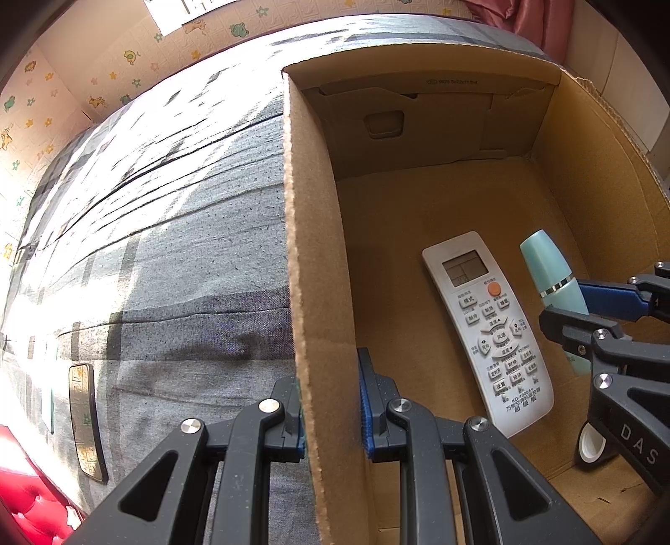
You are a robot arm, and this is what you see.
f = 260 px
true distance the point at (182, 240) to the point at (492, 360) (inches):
11.2
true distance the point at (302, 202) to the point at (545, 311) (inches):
5.1
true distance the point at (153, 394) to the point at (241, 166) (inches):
9.9
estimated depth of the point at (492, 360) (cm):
12.4
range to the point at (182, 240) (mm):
232
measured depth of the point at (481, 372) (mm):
124
